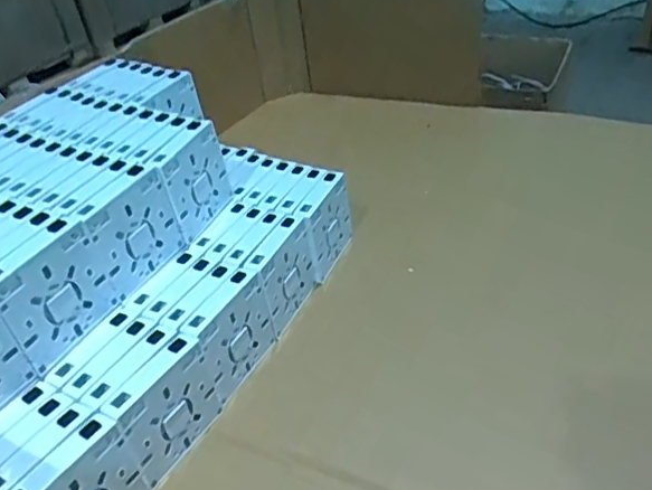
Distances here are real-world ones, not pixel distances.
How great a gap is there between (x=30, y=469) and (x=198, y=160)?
0.972ft

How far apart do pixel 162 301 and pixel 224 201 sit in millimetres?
143

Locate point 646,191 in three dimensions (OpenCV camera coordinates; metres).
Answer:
(0.396, -0.066, 0.754)

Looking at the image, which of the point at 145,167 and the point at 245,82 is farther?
the point at 245,82

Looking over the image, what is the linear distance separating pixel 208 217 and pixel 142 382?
200mm

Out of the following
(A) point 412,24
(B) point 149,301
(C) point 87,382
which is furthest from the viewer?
(A) point 412,24

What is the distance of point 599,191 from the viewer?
2.612 ft

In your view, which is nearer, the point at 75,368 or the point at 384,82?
the point at 75,368

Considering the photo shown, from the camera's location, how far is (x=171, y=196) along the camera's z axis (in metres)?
0.564

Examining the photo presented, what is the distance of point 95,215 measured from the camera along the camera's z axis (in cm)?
49.4

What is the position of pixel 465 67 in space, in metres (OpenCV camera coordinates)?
(0.203, -0.257, 0.897)

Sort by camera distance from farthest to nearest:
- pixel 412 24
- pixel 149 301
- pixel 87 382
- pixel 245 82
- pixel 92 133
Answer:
pixel 245 82, pixel 412 24, pixel 92 133, pixel 149 301, pixel 87 382

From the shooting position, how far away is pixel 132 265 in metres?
0.538

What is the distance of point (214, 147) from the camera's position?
1.985 ft

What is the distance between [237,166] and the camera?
70.8 centimetres

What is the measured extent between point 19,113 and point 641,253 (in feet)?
2.500

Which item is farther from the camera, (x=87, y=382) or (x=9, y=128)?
(x=9, y=128)

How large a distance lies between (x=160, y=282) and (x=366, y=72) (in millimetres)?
664

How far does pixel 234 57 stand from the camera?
100.7cm

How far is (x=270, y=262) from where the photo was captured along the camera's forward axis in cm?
56.6

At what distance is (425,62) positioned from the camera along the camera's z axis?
974mm

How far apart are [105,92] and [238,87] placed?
1.258 ft

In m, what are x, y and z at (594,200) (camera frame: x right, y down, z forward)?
(0.356, -0.059, 0.812)
